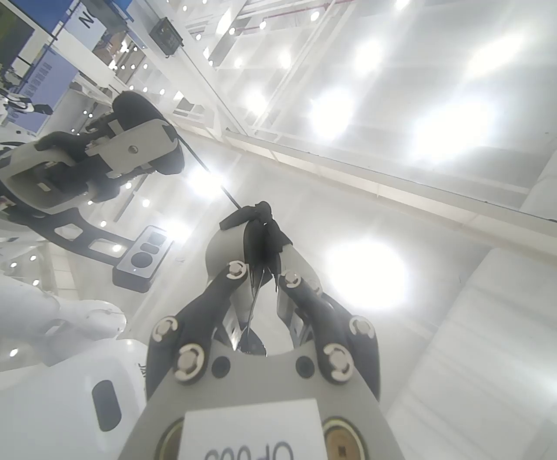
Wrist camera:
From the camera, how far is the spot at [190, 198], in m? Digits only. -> 4.87
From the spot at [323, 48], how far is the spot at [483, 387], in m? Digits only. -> 5.04
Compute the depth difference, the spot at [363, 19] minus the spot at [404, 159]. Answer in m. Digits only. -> 1.07
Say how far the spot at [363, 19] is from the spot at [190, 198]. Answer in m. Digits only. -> 4.95
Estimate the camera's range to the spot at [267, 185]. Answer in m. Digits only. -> 3.82
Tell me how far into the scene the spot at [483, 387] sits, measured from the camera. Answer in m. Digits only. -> 1.38
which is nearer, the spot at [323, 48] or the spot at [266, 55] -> spot at [323, 48]
